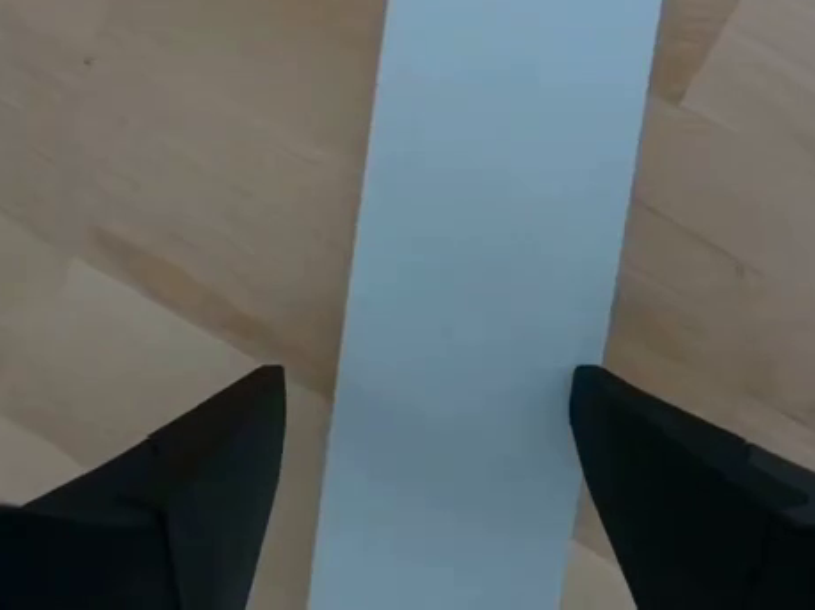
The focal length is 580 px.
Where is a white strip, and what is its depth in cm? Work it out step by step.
Position in the image: (516, 57)
Endpoints: (352, 271), (609, 306)
Size in the image = √((609 − 352)² + (306 − 271)²) = 259 px
True size ≈ 4.8 cm
Distance = focal length × true size ÷ size in the image = 580 × 4.8 ÷ 259 = 10.7 cm
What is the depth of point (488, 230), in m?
0.11
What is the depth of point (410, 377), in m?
0.11
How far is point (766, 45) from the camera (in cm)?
9.8
